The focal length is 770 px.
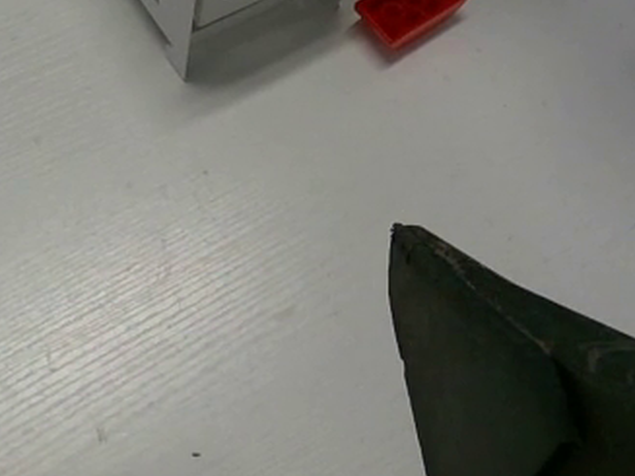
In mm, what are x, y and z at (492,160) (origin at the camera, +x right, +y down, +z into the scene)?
(94, -43, 433)

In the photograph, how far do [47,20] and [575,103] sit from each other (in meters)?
0.306

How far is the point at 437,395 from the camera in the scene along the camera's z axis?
0.125m

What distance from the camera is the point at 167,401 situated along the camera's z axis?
355mm

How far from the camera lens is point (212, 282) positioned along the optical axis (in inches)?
14.84

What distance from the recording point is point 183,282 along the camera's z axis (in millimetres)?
374

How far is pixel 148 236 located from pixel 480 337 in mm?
292

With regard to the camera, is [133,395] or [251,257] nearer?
[133,395]

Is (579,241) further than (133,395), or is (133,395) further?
(579,241)

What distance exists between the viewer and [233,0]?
15.35 inches

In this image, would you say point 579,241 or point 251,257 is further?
point 579,241

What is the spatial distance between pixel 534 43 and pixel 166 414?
30.1 centimetres

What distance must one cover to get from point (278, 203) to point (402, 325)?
0.260 m

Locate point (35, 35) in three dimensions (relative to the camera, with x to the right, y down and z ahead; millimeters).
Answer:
(-155, -111, 398)

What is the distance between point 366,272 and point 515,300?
288 millimetres

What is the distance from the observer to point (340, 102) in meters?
0.425

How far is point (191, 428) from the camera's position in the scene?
35.4 centimetres

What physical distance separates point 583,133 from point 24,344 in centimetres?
32.3

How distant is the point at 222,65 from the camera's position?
41.7 cm

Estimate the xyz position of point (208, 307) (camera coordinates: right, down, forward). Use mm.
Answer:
(-53, 34, 373)

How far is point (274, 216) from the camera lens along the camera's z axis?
395mm

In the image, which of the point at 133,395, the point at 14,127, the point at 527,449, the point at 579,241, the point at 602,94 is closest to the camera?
the point at 527,449

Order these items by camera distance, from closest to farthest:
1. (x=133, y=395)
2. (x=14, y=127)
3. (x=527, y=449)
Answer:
(x=527, y=449)
(x=133, y=395)
(x=14, y=127)
